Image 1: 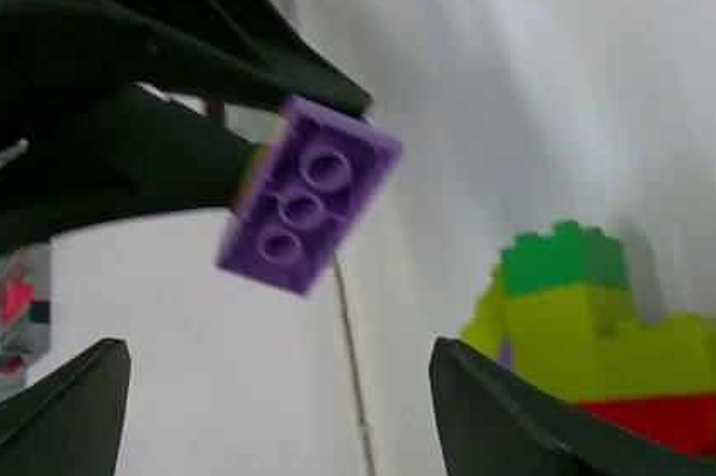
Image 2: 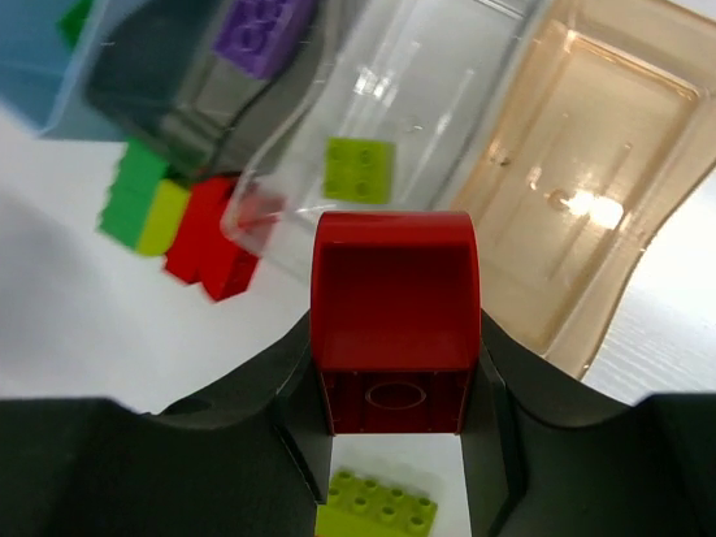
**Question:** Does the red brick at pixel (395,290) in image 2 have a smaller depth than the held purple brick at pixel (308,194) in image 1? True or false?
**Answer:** True.

